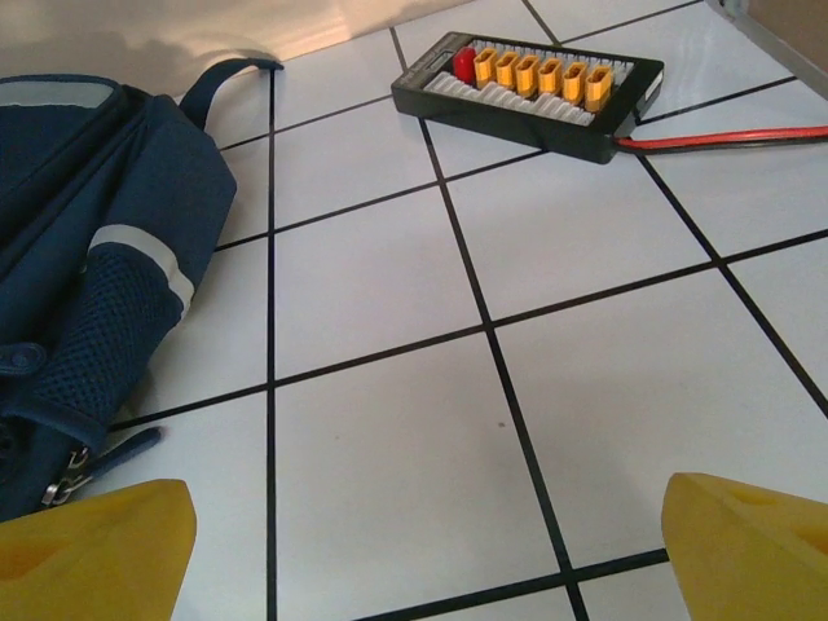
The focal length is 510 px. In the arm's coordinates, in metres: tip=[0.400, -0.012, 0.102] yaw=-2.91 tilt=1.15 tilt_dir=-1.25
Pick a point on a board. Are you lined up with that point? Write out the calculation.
Board: at (531, 91)
Spot straight below the gripper: (485, 598)
Offset right in the image ≈ 0.053 m
Offset up in the image ≈ 0.244 m
Image right, in the arm's axes = (cos(yaw), sin(yaw)) = (cos(-2.91), sin(-2.91)) = (-0.973, -0.230)
Image up, in the arm's axes = (-sin(yaw), cos(yaw)) = (0.230, -0.973)
Move = offset right × image right + offset up × image up = 0.053 × (-0.973, -0.230) + 0.244 × (0.230, -0.973) = (0.005, -0.250) m
Goal = tip + move = (0.400, -0.012) + (0.005, -0.250) = (0.405, -0.262) m
Length of the move = √(0.005² + (-0.250)²) = 0.250 m
Lined up (within 0.02 m)? 0.250 ≥ 0.02, so no
